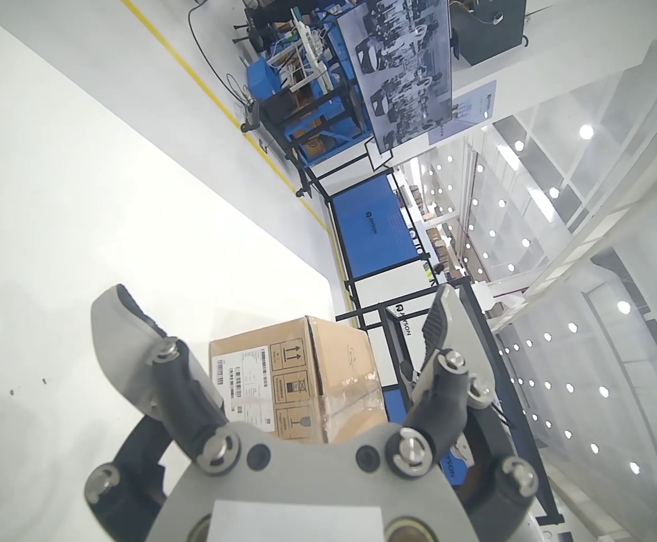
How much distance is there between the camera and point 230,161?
6.254 ft

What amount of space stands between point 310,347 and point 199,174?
5.230ft

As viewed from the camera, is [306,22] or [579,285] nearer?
[306,22]

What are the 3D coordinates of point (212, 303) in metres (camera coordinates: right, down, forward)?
(-0.185, 0.052, 0.396)

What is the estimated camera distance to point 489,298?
4857 millimetres

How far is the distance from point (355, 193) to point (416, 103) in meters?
1.639

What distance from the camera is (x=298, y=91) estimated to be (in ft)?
8.995

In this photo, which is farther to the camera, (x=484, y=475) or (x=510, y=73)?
(x=510, y=73)

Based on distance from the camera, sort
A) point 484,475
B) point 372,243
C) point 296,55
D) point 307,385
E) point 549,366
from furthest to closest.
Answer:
point 549,366
point 372,243
point 296,55
point 307,385
point 484,475

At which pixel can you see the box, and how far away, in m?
(303, 378), 0.293 m

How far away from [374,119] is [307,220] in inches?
49.32

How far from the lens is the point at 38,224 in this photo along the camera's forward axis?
0.212 m

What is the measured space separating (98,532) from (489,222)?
241.37 inches

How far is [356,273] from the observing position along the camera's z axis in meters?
3.631

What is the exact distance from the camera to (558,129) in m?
3.773

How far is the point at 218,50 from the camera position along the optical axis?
2352 millimetres

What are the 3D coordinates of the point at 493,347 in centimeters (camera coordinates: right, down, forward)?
(56.2, 26.0, 87.4)

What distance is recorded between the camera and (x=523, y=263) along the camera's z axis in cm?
484.8
